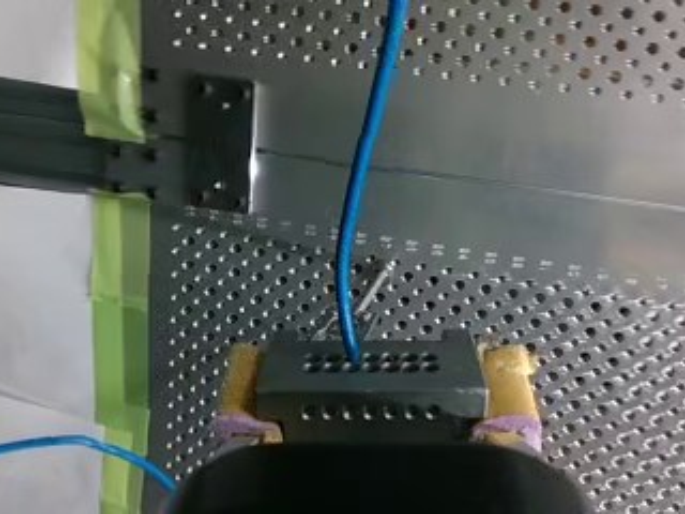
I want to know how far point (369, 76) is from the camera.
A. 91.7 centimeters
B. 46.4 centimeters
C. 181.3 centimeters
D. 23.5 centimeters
B.
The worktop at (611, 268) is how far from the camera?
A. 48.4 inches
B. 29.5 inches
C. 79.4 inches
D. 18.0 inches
D.
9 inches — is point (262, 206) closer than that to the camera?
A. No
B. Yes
A.
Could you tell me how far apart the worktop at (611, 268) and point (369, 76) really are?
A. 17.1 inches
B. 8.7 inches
B.
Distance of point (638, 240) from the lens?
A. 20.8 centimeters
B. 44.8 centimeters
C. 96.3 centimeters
B.
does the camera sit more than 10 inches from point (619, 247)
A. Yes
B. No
A.
